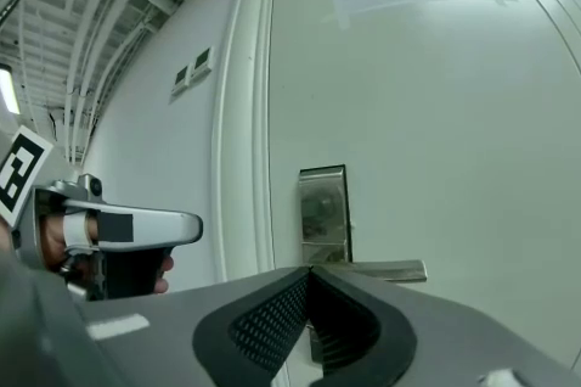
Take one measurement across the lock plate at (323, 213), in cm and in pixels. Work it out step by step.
Physical size ≈ 6.8 cm
Edges: (300, 216), (349, 213)
Size in the image = sqrt((349 - 300)^2 + (216 - 213)^2) = 49 px
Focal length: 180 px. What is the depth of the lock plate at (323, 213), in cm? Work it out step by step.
Distance from the camera = focal length * physical size / size in the image = 180 * 6.8 / 49 = 25.0 cm
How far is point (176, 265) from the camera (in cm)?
39.6
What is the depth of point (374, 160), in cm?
22.7
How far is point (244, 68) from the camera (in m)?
0.33
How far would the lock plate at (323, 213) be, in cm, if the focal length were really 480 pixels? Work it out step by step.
Distance from the camera = focal length * physical size / size in the image = 480 * 6.8 / 49 = 66.6 cm
